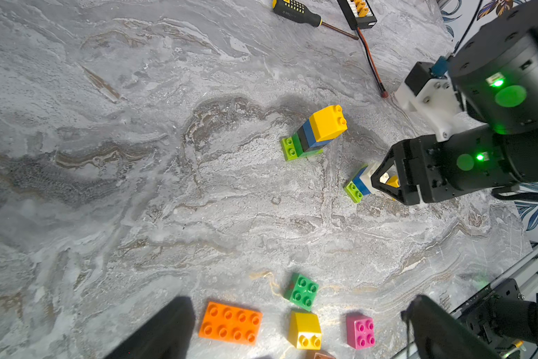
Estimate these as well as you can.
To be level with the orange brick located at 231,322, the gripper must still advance 10cm.
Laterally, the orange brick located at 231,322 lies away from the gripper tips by 8cm left.
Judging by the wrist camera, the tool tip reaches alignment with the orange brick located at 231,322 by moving down.
